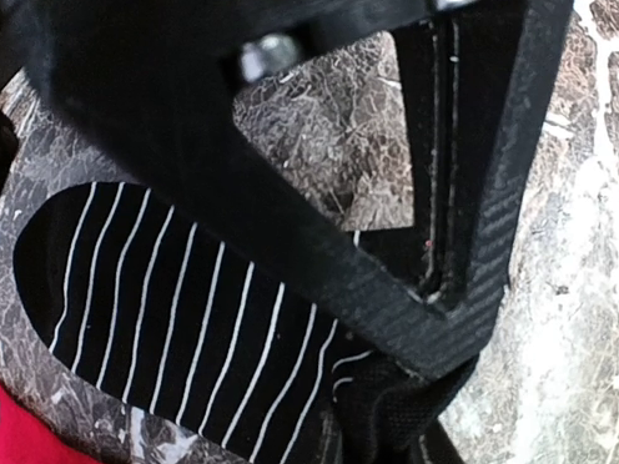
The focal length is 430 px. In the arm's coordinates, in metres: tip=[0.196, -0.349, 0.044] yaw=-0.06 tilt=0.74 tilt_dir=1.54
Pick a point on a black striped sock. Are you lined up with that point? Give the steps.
Black striped sock: at (155, 313)
Going straight down, the gripper lands at: (371, 410)
Gap right in the image ≈ -0.073 m
Gap up in the image ≈ 0.022 m
Image right, in the arm's axes = (cos(yaw), sin(yaw)) = (cos(-0.06), sin(-0.06)) = (0.998, -0.060)
Image up, in the arm's axes = (-sin(yaw), cos(yaw)) = (0.060, 0.998)
Move = gap right × image right + gap up × image up = -0.073 × (0.998, -0.060) + 0.022 × (0.060, 0.998) = (-0.072, 0.026) m
New position = tip + move = (0.196, -0.349) + (-0.072, 0.026) = (0.124, -0.323) m
Distance to move = √((-0.072)² + 0.026²) = 0.077 m
Lined up (within 0.02 m)? 0.077 ≥ 0.02, so no
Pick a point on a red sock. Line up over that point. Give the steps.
Red sock: at (25, 438)
Going straight down, the gripper lands at: (371, 410)
Gap right in the image ≈ -0.138 m
Gap up in the image ≈ -0.036 m
Image right, in the arm's axes = (cos(yaw), sin(yaw)) = (cos(-0.06), sin(-0.06)) = (0.998, -0.060)
Image up, in the arm's axes = (-sin(yaw), cos(yaw)) = (0.060, 0.998)
Move = gap right × image right + gap up × image up = -0.138 × (0.998, -0.060) + (-0.036) × (0.060, 0.998) = (-0.140, -0.028) m
New position = tip + move = (0.196, -0.349) + (-0.140, -0.028) = (0.056, -0.377) m
Distance to move = √((-0.140)² + (-0.028)²) = 0.143 m
Lined up before the move (within 0.02 m)? 0.143 ≥ 0.02, so no
